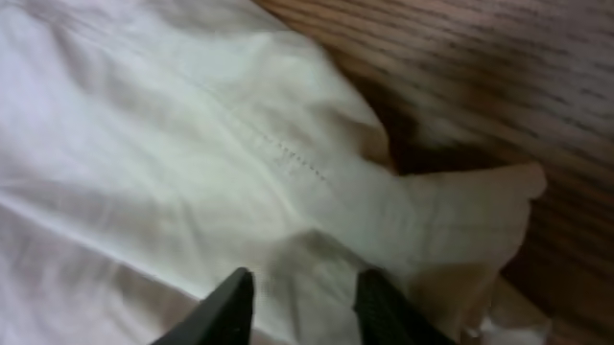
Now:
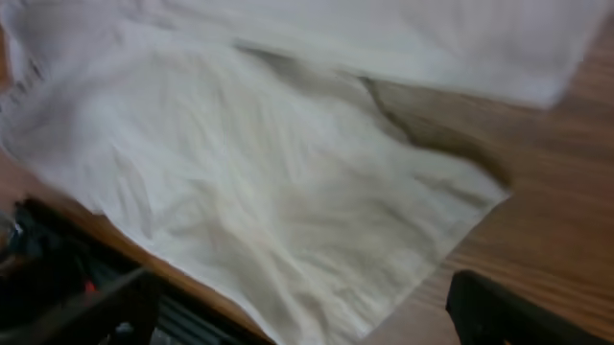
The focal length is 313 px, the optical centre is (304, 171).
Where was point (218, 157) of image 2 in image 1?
out of view
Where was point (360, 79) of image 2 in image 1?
out of view
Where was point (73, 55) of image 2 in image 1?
out of view
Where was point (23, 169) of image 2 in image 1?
out of view
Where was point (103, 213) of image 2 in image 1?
out of view
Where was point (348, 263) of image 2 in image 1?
out of view
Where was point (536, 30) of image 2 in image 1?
out of view
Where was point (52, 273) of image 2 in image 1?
out of view
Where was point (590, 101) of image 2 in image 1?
out of view
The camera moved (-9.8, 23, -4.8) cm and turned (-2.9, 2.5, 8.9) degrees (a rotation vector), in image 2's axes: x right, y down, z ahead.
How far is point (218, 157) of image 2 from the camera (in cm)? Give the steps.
In image 1: out of view, so can't triangulate
Estimated depth ≈ 30.5 cm
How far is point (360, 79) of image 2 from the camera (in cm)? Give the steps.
In image 1: out of view, so can't triangulate
Estimated depth ≈ 23.5 cm
